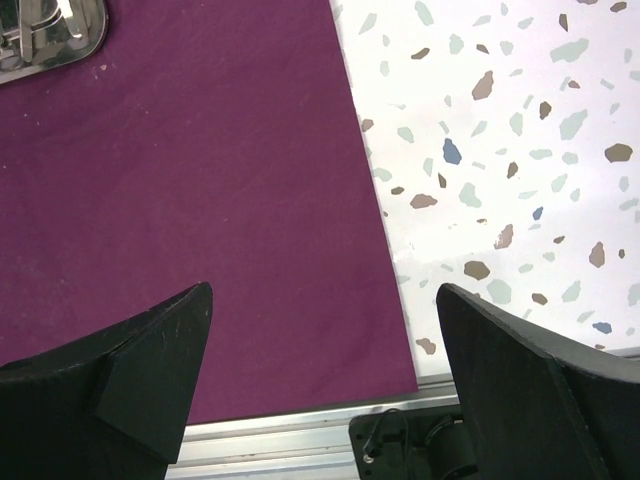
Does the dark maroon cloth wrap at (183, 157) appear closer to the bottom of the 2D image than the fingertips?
no

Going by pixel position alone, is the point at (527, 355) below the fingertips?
yes

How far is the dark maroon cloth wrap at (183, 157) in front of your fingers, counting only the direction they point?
19.0 centimeters

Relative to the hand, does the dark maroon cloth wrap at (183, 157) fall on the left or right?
left

